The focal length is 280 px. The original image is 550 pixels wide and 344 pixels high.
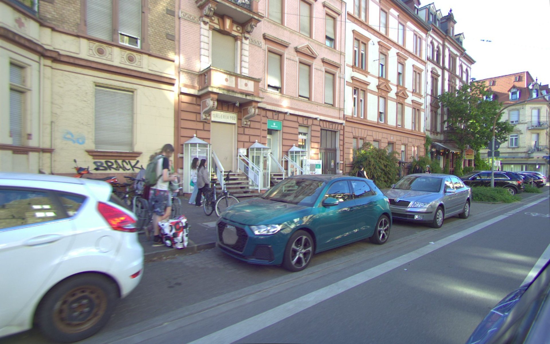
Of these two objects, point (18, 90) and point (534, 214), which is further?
point (534, 214)

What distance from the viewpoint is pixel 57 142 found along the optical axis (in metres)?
9.36

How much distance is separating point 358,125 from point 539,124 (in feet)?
140

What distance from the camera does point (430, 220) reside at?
7.65 meters

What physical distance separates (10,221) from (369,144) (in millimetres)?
21812

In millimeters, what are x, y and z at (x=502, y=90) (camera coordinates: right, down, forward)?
(39537, -12871, 48726)

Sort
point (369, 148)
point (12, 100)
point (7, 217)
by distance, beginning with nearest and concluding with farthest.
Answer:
1. point (7, 217)
2. point (12, 100)
3. point (369, 148)

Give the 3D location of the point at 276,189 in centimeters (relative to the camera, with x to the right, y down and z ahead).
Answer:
(10, 40, 562)

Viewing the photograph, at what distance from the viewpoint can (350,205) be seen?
5201 mm

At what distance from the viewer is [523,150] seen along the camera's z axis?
151 ft

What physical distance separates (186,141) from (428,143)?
26109 millimetres

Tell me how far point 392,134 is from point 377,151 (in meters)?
4.87

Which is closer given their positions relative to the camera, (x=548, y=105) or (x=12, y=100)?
(x=12, y=100)

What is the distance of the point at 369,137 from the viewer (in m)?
21.9

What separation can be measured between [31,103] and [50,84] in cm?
91

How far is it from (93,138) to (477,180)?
67.9 feet

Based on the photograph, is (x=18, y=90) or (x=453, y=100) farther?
(x=453, y=100)

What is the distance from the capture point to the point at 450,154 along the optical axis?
3332cm

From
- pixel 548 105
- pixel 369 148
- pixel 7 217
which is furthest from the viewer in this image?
pixel 548 105

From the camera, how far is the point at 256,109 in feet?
44.3

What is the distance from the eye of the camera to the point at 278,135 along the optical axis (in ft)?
53.0

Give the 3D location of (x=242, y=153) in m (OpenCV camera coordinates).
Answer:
(-1.41, -0.71, 13.74)

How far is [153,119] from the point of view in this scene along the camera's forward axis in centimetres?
1134
